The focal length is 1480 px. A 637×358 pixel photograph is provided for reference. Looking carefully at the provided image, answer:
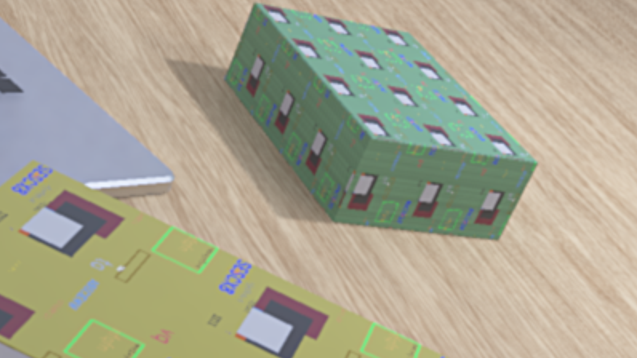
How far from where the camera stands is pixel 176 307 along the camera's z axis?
69.5cm

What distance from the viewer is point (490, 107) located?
4.041 ft

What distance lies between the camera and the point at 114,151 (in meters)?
0.87

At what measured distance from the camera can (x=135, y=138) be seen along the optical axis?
35.27 inches

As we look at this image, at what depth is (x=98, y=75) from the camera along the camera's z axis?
98.7cm

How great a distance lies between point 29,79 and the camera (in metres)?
0.91

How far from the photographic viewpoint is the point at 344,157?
92.2cm

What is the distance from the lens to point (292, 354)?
0.70 metres

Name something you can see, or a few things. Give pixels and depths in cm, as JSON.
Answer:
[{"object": "box", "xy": [376, 125], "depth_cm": 92.1}]
